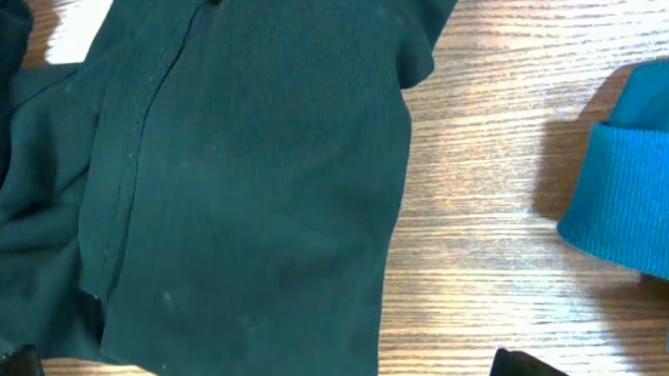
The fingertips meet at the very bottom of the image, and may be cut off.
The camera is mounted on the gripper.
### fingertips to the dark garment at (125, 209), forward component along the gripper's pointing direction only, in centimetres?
10.5 centimetres from the fingertips.

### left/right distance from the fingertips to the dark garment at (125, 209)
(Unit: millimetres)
65 millimetres to the left or so.

